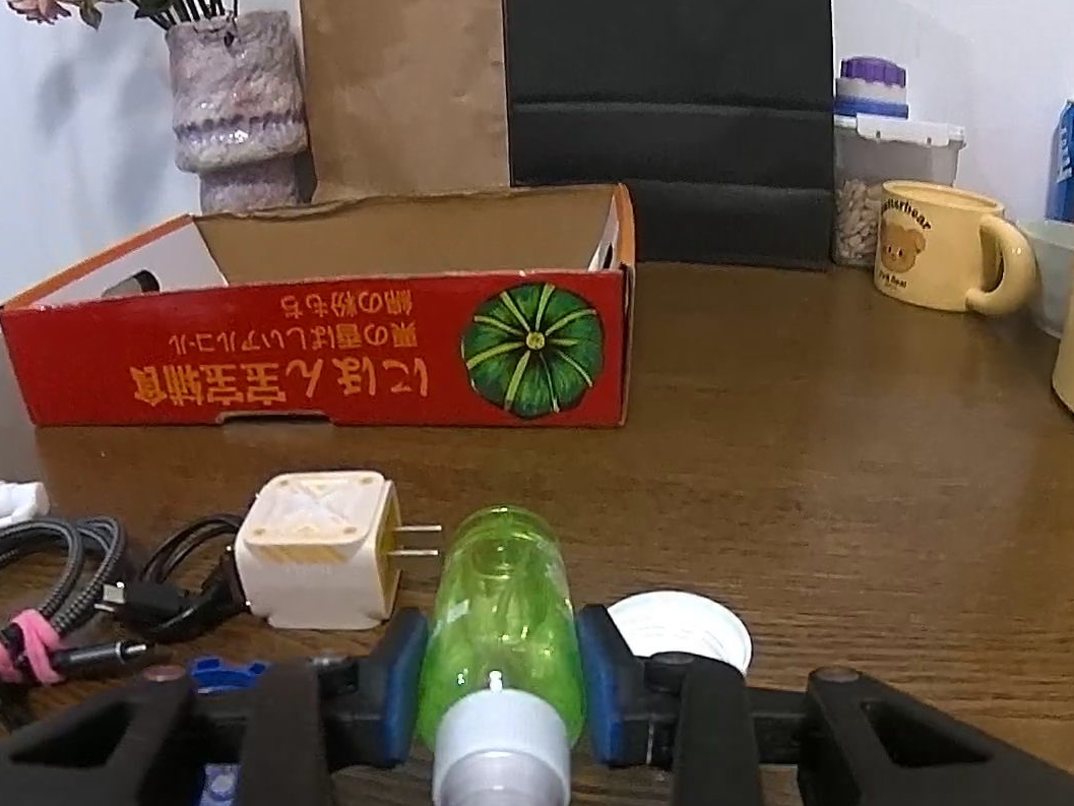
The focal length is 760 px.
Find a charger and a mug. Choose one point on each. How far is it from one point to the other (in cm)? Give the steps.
Charger: pixel (321, 548), depth ≈ 20.6 cm
Mug: pixel (936, 232), depth ≈ 43.7 cm
Difference across the image ≈ 38.6 cm
Depth difference = 43.7 - 20.6 = 23.1 cm
Total distance = sqrt(difference across the image^2 + depth difference^2) = sqrt(38.6^2 + 23.1^2) = 45.0 cm
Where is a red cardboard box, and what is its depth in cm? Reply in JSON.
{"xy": [467, 310], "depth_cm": 30.5}
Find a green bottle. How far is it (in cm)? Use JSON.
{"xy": [501, 681], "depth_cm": 11.5}
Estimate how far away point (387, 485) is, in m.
0.23
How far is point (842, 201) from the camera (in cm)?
53.3
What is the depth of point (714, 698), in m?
0.09
